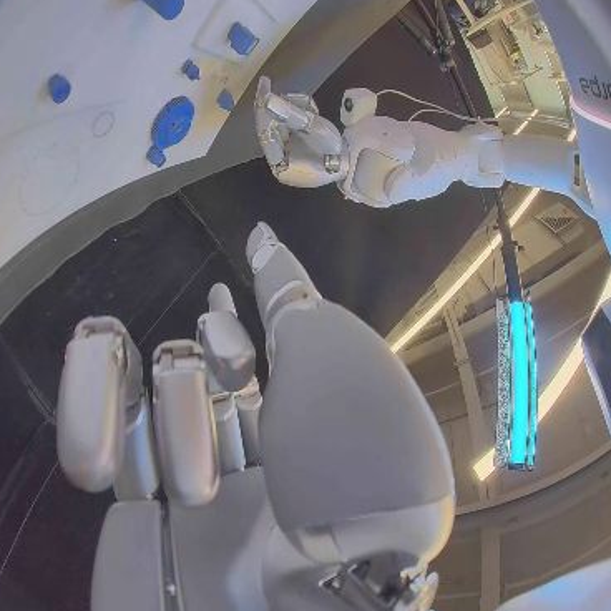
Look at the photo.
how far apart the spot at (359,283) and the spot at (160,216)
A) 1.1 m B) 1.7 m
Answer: A) 1.1 m
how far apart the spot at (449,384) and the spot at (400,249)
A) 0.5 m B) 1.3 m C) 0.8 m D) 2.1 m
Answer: D) 2.1 m
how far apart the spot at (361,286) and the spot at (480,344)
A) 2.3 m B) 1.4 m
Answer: A) 2.3 m
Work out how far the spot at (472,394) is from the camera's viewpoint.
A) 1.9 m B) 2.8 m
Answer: A) 1.9 m
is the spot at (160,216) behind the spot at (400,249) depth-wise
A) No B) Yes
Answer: A) No
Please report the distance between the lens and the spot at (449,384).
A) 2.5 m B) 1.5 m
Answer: A) 2.5 m
